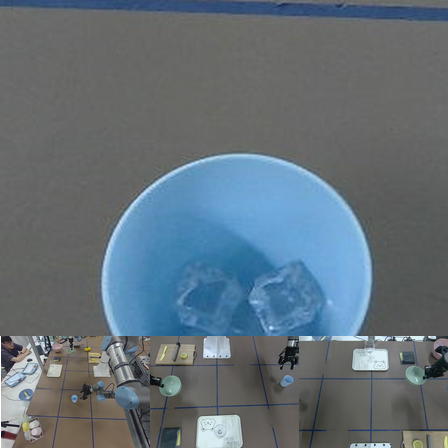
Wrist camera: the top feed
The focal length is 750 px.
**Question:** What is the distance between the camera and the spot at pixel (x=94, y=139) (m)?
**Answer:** ~0.348 m

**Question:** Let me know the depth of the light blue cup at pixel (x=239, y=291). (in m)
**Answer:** ~0.275 m

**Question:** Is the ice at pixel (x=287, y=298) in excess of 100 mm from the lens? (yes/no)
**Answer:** yes

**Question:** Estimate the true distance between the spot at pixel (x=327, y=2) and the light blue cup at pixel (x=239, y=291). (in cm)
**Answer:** ~18.1 cm

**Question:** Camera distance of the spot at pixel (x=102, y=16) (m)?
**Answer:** ~0.389 m

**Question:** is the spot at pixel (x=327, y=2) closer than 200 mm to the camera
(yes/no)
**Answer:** no

